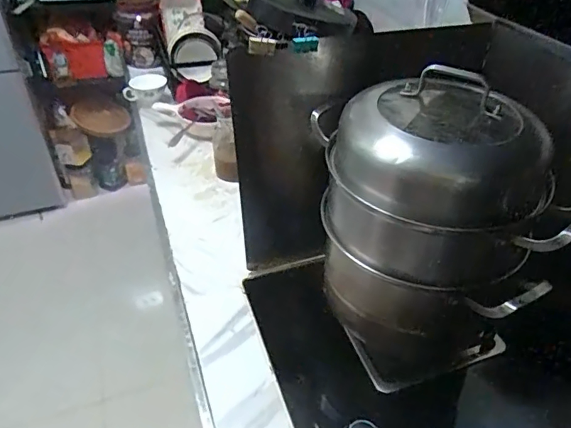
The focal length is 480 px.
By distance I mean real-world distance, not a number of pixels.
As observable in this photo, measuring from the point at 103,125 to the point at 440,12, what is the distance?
1746 mm

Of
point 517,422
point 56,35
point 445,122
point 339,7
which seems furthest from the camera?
point 56,35

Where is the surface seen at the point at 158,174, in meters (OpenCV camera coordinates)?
(-0.287, -0.089, 1.119)

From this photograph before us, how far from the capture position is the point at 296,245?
0.884m

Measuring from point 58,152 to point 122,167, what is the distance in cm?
27.8

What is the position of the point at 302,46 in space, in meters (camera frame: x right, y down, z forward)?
(0.023, -0.224, 0.638)

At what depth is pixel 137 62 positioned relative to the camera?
5.096 feet

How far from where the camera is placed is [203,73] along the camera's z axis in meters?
1.348

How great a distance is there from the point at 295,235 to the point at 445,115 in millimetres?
411

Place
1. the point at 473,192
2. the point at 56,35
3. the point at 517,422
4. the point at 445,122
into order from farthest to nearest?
the point at 56,35, the point at 517,422, the point at 445,122, the point at 473,192

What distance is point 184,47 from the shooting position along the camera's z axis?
138.5cm

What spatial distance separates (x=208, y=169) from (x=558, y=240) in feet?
2.667

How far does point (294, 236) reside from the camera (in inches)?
34.67

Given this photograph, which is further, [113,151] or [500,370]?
[113,151]

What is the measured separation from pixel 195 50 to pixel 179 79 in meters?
0.092

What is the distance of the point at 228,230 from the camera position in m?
0.940

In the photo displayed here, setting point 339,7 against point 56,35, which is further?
point 56,35

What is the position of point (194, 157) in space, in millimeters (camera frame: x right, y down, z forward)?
(-216, -136, 1166)

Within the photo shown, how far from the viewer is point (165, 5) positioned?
4.958 feet

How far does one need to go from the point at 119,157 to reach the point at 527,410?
2058mm

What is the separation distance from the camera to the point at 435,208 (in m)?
0.478

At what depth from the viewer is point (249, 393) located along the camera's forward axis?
2.182 ft
